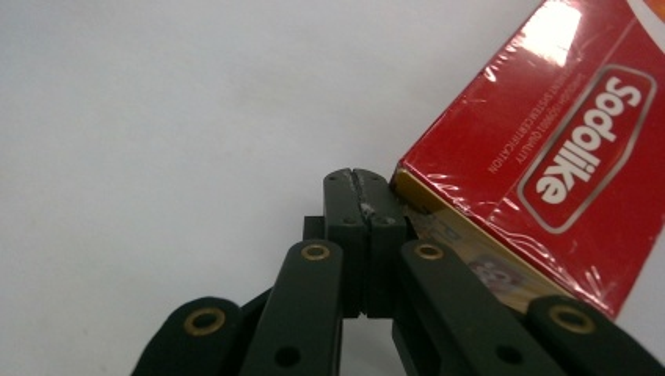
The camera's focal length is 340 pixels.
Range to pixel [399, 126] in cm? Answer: 14.0 centimeters
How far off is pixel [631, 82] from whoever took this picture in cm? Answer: 10.5 centimeters
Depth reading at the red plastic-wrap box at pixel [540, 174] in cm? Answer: 9.4 centimeters
